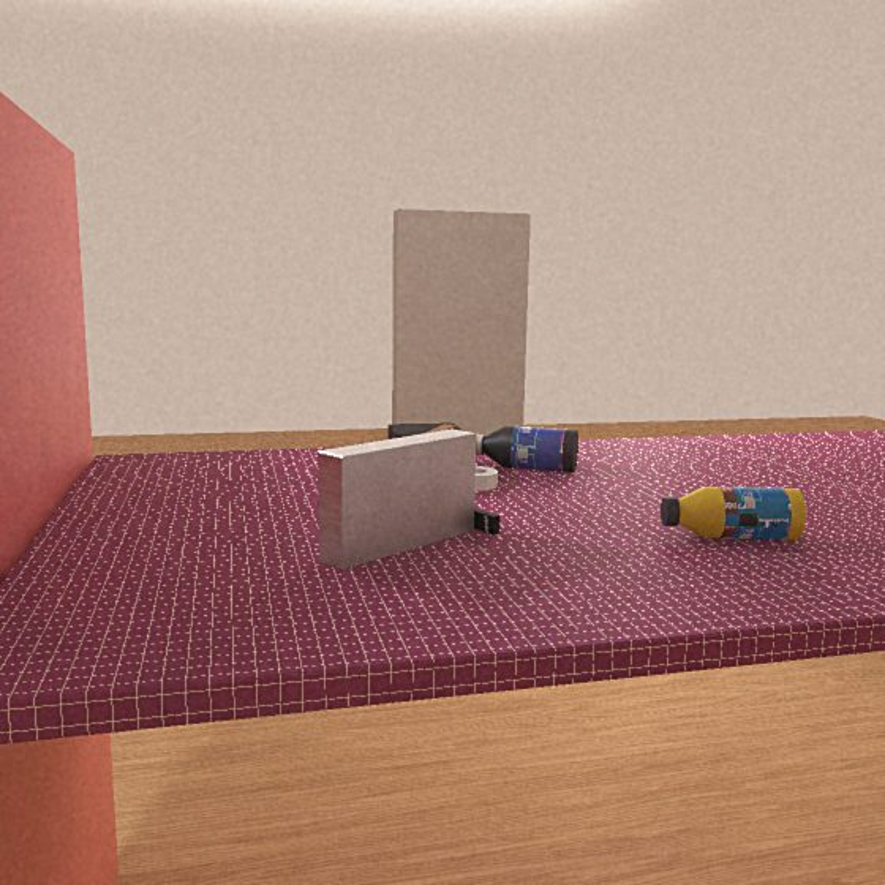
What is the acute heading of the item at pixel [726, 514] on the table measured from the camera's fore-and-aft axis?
Roughly 89°
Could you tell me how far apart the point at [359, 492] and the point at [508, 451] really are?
Roughly 44.8 cm
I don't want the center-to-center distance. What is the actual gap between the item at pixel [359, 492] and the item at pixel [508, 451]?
Roughly 28.5 cm
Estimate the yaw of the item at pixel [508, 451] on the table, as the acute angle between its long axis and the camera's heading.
Roughly 74°
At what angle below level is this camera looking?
Roughly 11°
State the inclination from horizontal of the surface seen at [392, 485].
Roughly 90°
